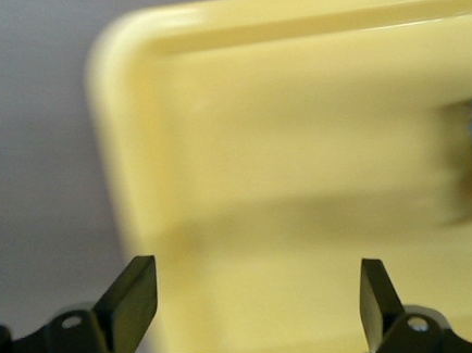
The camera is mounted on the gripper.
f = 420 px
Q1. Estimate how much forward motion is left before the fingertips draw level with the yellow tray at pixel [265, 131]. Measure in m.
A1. 0.082

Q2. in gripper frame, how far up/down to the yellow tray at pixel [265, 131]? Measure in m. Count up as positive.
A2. 0.045

